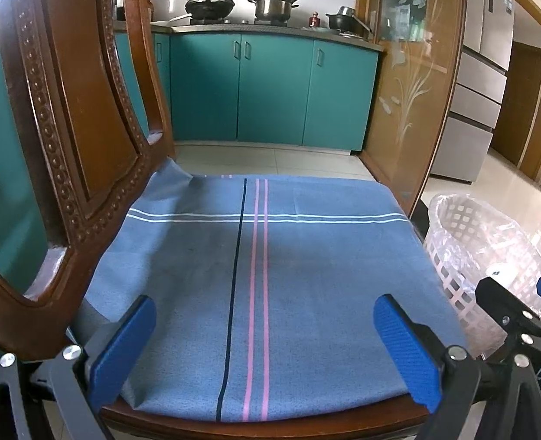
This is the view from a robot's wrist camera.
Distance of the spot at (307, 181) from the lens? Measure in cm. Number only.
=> 48
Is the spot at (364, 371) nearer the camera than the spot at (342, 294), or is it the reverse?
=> spot at (364, 371)
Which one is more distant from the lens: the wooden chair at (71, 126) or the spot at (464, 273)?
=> spot at (464, 273)
